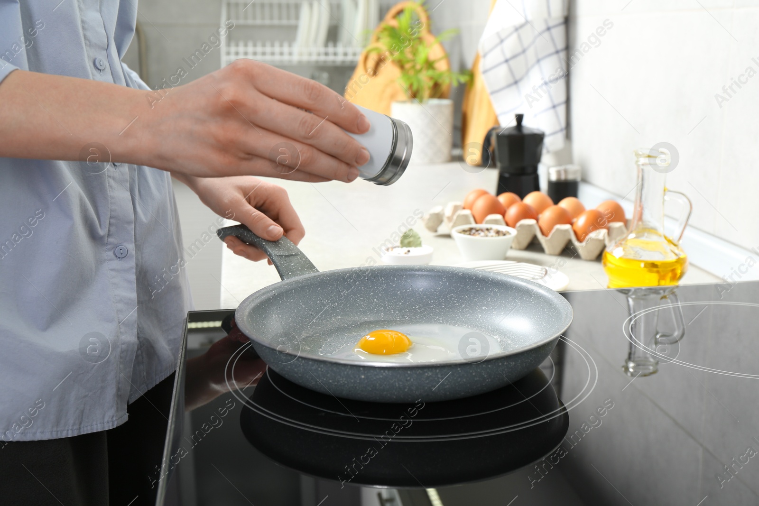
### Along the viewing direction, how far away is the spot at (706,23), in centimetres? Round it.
Roughly 104 cm

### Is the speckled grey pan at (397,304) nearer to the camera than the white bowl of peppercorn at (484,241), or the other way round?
The speckled grey pan

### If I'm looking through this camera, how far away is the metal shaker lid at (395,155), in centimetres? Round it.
Roughly 74 cm

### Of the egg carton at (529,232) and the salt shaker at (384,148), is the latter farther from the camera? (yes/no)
No

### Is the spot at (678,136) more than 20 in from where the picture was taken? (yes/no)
Yes

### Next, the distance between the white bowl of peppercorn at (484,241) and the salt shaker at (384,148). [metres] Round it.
Roughly 0.38 m

